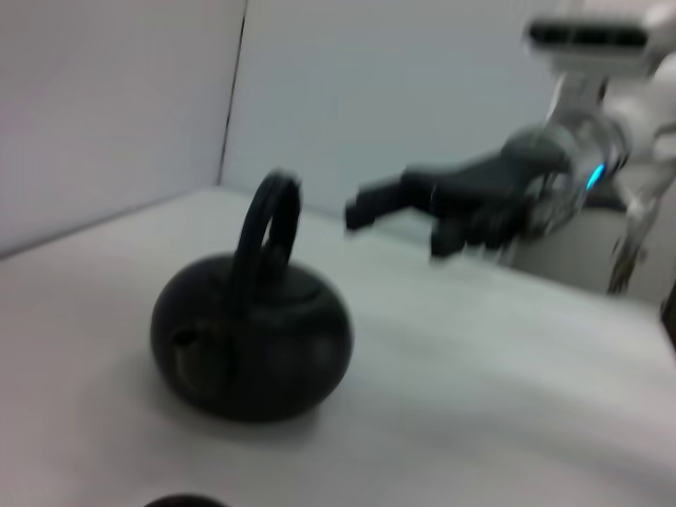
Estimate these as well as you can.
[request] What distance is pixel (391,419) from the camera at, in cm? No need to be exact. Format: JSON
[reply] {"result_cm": 46}
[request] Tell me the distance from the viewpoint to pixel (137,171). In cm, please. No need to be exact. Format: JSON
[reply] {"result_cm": 72}
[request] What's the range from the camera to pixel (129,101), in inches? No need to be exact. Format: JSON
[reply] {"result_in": 26}
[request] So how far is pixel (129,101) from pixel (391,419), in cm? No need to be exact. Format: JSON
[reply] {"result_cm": 43}
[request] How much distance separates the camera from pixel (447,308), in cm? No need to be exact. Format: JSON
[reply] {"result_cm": 66}
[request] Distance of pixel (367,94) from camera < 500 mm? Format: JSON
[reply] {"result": false}
